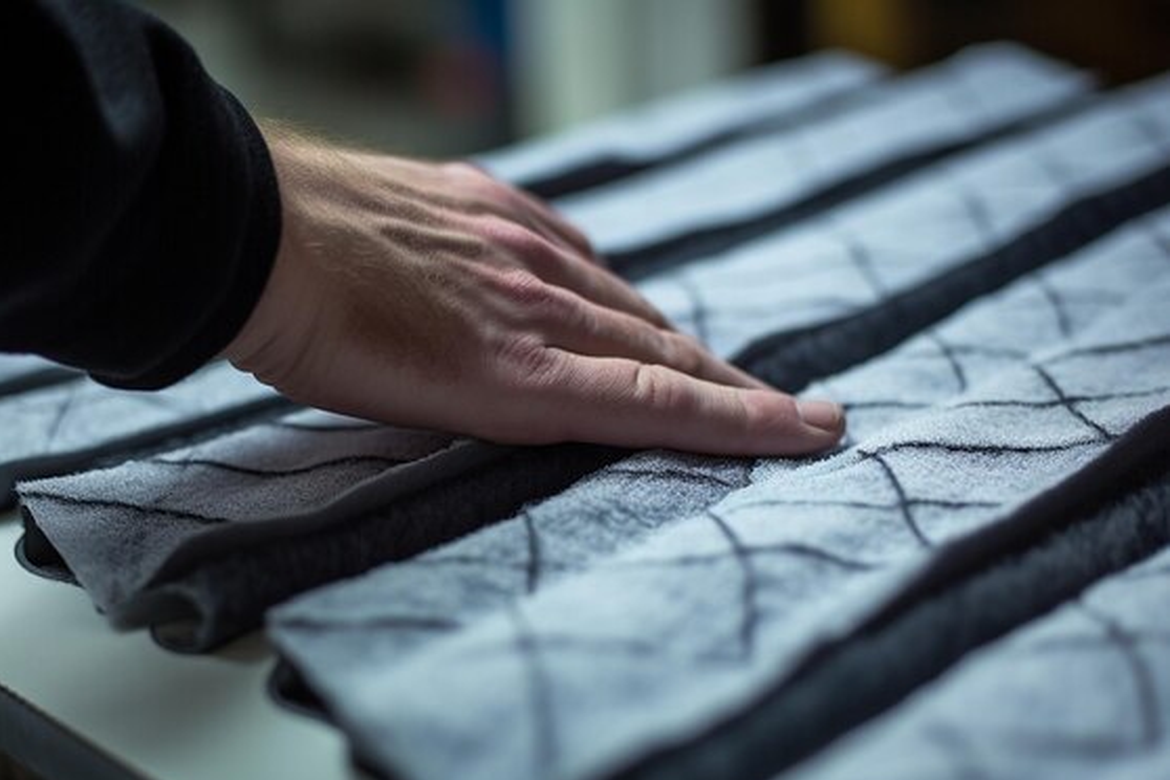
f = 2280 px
What's the depth of the folded gray cloth @ [829, 149] in this frame in cm? Format: JSON

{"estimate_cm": 89}

